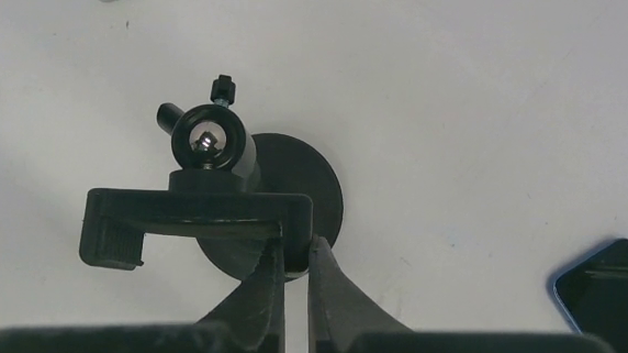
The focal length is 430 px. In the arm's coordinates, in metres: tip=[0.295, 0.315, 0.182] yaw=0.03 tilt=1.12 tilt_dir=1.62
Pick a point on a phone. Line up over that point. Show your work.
Phone: pixel (604, 295)
Where the gripper would land: (298, 247)
Offset right in the image ≈ 0.209 m
Offset up in the image ≈ -0.015 m
Image right, in the arm's axes = (cos(yaw), sin(yaw)) = (cos(0.03), sin(0.03)) = (1.000, 0.030)
Image up, in the arm's axes = (-sin(yaw), cos(yaw)) = (-0.030, 1.000)
Move = offset right × image right + offset up × image up = 0.209 × (1.000, 0.030) + (-0.015) × (-0.030, 1.000) = (0.209, -0.009) m
Goal = tip + move = (0.295, 0.315) + (0.209, -0.009) = (0.504, 0.306) m
Distance to move = √(0.209² + (-0.009)²) = 0.209 m
Already lined up (within 0.02 m)? 0.209 ≥ 0.02, so no
